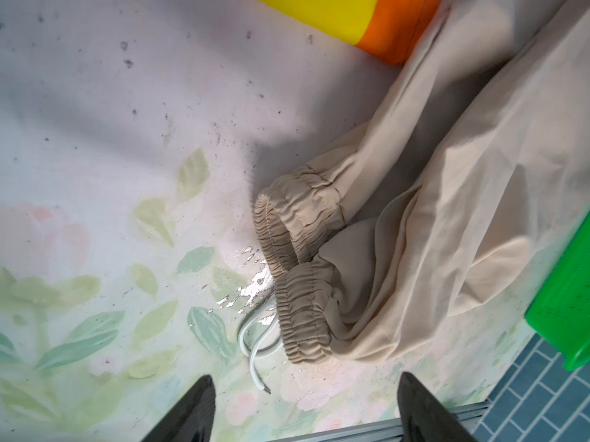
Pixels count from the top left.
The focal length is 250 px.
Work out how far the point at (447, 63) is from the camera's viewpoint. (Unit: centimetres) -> 16.0 centimetres
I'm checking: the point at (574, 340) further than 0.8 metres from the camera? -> No
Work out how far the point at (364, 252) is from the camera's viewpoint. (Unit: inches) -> 6.1 inches
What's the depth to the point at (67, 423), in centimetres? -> 17.5 centimetres
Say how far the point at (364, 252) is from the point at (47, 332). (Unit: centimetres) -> 19.7 centimetres
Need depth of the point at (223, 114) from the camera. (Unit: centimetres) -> 15.1 centimetres
